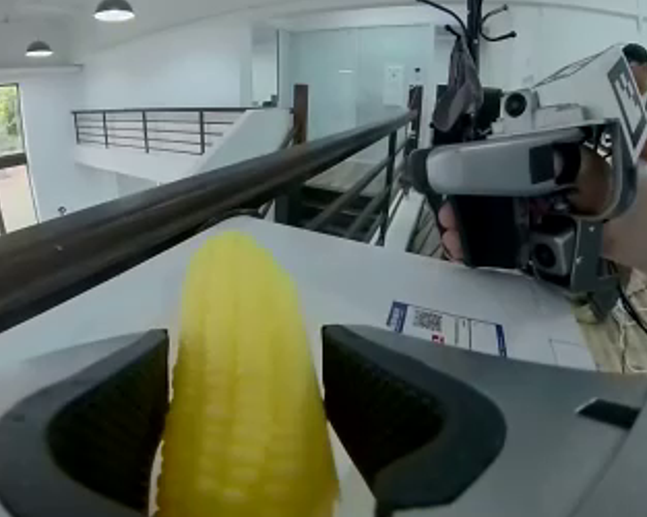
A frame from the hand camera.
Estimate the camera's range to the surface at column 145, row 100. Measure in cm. 435.9
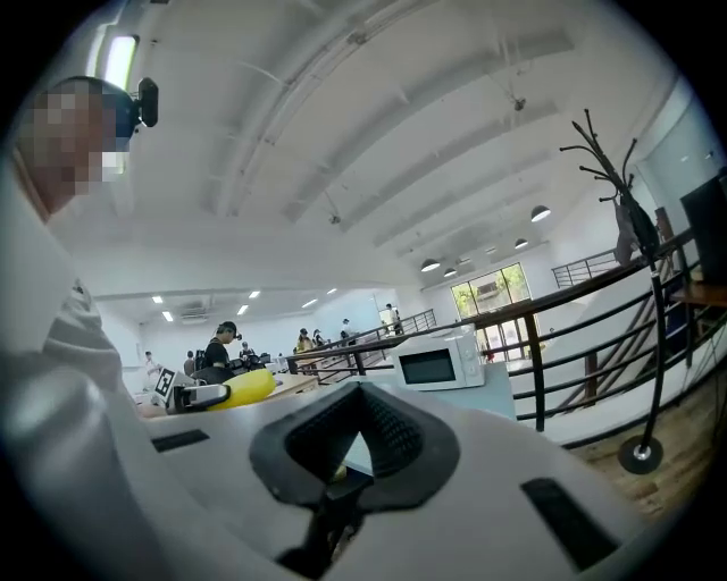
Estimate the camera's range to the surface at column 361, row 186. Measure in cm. 305.8
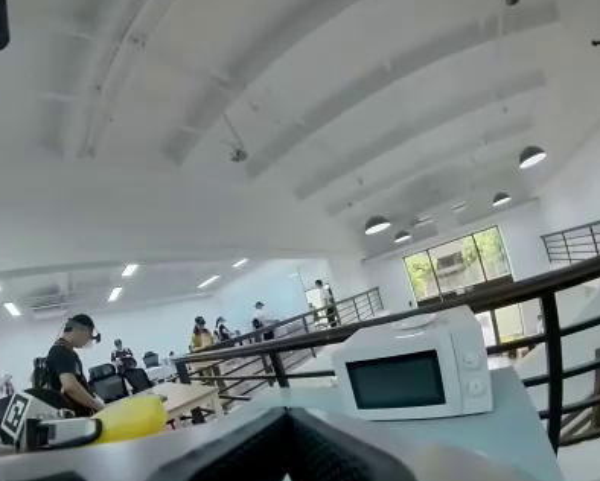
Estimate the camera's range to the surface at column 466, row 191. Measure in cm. 585.2
